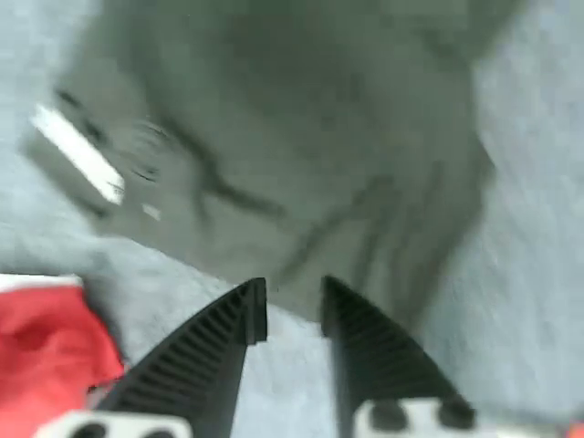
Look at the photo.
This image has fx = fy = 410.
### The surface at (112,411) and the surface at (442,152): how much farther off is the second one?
0.124 meters

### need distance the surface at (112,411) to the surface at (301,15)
0.179 meters

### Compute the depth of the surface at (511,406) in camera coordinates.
0.228 meters

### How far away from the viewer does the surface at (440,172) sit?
0.204 meters

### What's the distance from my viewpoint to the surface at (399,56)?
0.193 meters

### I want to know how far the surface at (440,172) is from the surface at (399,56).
0.059 meters

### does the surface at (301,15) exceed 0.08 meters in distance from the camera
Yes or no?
yes

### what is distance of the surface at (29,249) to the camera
0.236 meters

